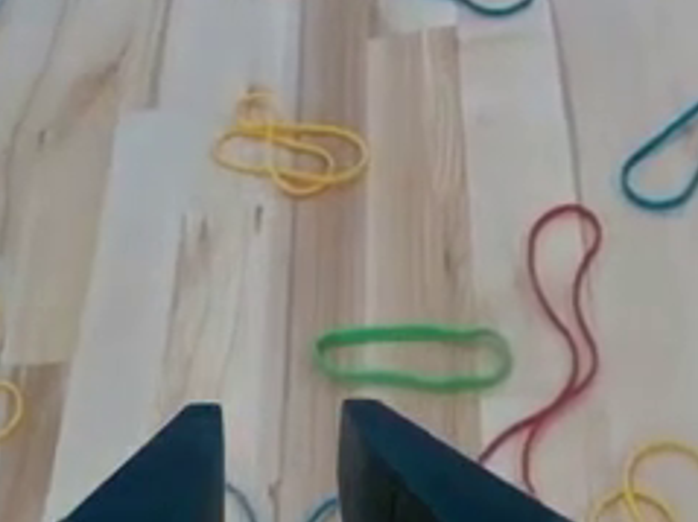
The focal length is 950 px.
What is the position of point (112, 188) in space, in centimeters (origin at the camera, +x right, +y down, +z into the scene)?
(-12.0, -3.7, 46.4)

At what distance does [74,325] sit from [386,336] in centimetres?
14.3

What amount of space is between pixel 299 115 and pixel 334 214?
0.07 m

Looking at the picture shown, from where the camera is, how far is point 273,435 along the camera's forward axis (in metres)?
0.38

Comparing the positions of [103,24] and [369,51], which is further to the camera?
[103,24]

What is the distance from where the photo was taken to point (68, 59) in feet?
1.72

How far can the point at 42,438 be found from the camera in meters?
0.39

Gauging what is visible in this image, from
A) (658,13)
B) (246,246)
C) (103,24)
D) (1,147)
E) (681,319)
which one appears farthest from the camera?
(103,24)

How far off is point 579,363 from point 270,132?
0.19 m

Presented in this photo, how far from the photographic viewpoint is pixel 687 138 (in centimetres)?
42.0

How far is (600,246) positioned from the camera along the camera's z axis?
39.9 centimetres

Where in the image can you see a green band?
[413,354]

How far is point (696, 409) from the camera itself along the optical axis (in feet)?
1.16

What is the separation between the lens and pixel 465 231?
0.41m

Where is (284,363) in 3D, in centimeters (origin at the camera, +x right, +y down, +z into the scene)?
(-2.8, 4.2, 39.3)

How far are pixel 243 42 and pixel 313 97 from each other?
62 millimetres

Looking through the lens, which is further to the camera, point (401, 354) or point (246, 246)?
point (246, 246)

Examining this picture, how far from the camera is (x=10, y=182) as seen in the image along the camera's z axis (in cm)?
47.9
